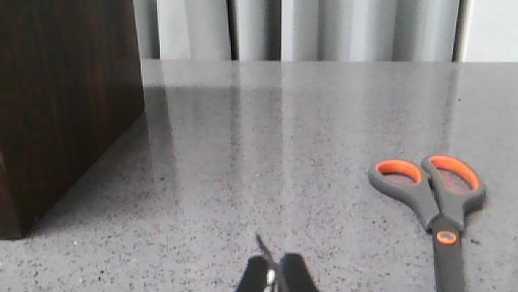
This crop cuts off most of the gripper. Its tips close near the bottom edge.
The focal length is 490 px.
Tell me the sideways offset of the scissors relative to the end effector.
Right 10.8 centimeters
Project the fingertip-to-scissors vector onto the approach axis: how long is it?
19.2 centimeters
